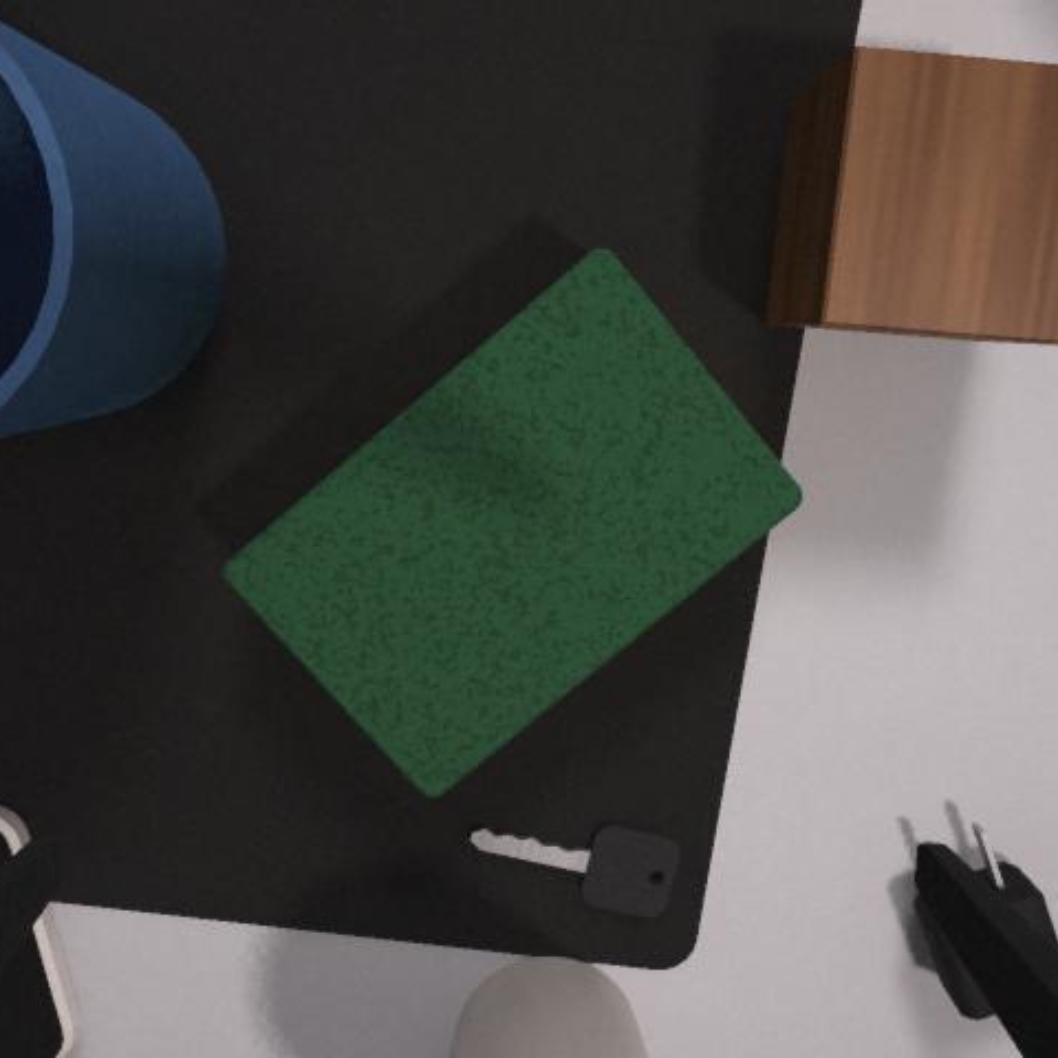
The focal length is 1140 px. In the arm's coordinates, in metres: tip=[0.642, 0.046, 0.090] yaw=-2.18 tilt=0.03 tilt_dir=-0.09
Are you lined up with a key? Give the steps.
Key: at (605, 865)
Going straight down, the gripper lands at: (505, 617)
Gap right in the picture ~ 0.027 m
Gap up in the picture ~ -0.075 m
Picture right, in the arm's axes = (cos(yaw), sin(yaw)) = (cos(-2.18), sin(-2.18)) = (-0.572, -0.820)
Picture up, in the arm's axes = (-sin(yaw), cos(yaw)) = (0.820, -0.572)
Move = gap right * picture right + gap up * picture up = 0.027 * (-0.572, -0.820) + (-0.075) * (0.820, -0.572) = (-0.077, 0.021) m
Goal = tip + move = (0.642, 0.046) + (-0.077, 0.021) = (0.565, 0.067) m
Length of the move = sqrt((-0.077)**2 + 0.021**2) = 0.080 m
Lined up (within 0.02 m)? 0.080 >= 0.02, so no
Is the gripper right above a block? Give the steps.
Block: at (944, 197)
Going straight down, the gripper lands at: (505, 617)
Gap right in the picture ~ 0.084 m
Gap up in the picture ~ 0.090 m
Picture right, in the arm's axes = (cos(yaw), sin(yaw)) = (cos(-2.18), sin(-2.18)) = (-0.572, -0.820)
Picture up, in the arm's axes = (-sin(yaw), cos(yaw)) = (0.820, -0.572)
Move = gap right * picture right + gap up * picture up = 0.084 * (-0.572, -0.820) + 0.090 * (0.820, -0.572) = (0.026, -0.120) m
Goal = tip + move = (0.642, 0.046) + (0.026, -0.120) = (0.668, -0.074) m
Length of the move = sqrt(0.026**2 + (-0.120)**2) = 0.123 m
Lined up (within 0.02 m)? 0.123 >= 0.02, so no
